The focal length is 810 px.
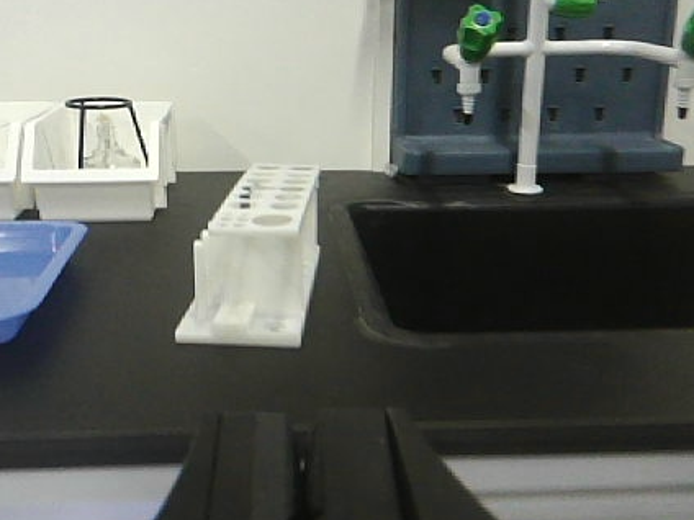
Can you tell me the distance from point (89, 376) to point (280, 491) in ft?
1.66

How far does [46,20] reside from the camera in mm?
1114

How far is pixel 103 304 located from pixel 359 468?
624 mm

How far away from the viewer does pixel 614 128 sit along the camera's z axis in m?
1.21

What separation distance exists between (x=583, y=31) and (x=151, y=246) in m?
0.69

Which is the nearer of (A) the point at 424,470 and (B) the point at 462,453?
(A) the point at 424,470

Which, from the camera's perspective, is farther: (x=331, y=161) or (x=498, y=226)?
(x=331, y=161)

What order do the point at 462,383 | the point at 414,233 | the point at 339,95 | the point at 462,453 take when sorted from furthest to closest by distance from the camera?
the point at 339,95
the point at 414,233
the point at 462,383
the point at 462,453

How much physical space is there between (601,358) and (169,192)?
2.092 feet

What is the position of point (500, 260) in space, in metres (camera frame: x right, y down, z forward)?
(0.196, 0.001, 1.055)

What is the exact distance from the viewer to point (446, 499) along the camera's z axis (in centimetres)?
10.0

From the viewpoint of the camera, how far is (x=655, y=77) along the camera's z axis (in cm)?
118.7

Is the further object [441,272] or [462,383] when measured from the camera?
[441,272]

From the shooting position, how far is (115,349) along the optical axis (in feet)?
2.02

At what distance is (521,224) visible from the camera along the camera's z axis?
1.04m

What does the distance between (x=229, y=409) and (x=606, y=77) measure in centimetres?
86.3

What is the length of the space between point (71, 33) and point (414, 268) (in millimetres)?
584

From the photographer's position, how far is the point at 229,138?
119.0 cm

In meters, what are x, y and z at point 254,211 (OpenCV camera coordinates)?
(-0.073, -0.038, 0.636)

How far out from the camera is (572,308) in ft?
3.55

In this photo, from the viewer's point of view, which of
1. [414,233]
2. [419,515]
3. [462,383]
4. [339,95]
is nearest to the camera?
[419,515]

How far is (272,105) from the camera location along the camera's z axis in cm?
118.1

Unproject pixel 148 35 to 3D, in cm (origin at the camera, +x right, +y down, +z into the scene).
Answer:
(-28.1, -31.9, 113.4)
